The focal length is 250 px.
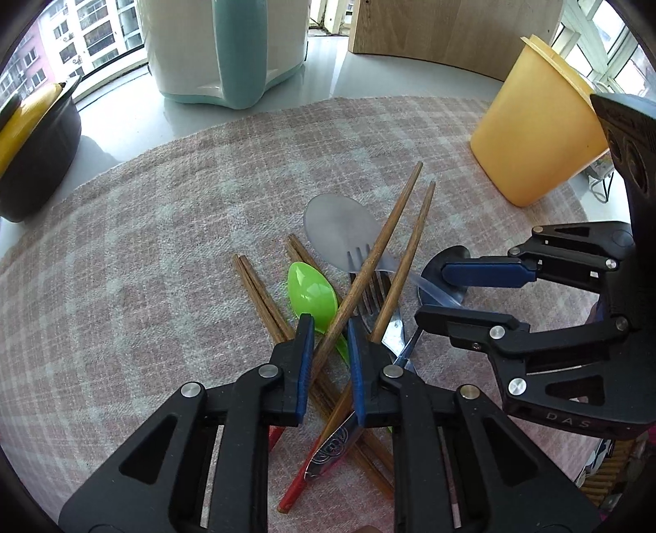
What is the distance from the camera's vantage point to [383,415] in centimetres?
6.4

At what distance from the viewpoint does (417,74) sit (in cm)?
26.5

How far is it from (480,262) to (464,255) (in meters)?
0.02

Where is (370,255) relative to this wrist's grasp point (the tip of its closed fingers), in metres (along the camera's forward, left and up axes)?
(0.003, -0.022, 0.037)

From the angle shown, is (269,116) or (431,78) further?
(431,78)

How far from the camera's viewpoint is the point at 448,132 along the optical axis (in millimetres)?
214

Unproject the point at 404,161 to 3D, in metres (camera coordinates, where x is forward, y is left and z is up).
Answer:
(0.186, -0.060, 0.078)

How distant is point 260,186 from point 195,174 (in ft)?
0.17

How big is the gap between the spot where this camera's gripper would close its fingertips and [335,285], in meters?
0.02

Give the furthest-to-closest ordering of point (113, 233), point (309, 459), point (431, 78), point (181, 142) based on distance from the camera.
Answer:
point (431, 78), point (181, 142), point (113, 233), point (309, 459)

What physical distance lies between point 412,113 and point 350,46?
0.16 m

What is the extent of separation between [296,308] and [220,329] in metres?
0.04

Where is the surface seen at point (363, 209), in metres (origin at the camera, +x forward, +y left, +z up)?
(0.162, -0.023, 0.032)

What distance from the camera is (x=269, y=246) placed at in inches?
5.70

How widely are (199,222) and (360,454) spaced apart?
168 millimetres

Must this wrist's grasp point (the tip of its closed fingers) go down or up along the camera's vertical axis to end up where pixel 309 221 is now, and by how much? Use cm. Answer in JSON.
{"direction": "up", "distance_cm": 5.7}

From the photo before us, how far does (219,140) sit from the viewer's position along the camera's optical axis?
6.60 inches

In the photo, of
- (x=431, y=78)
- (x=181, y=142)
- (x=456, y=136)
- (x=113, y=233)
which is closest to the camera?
(x=113, y=233)

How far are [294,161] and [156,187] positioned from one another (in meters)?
0.11

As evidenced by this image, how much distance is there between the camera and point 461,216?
176mm

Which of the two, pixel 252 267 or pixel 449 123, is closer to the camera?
pixel 252 267

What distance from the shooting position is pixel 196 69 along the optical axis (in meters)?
0.14

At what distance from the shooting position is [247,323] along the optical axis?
128 millimetres

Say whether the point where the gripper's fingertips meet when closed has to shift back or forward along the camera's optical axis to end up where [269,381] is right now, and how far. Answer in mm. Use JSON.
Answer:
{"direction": "back", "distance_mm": 59}

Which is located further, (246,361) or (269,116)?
(269,116)

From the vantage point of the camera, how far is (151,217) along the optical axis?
5.46 inches

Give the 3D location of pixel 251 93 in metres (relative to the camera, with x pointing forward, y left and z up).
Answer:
(0.149, 0.057, 0.120)
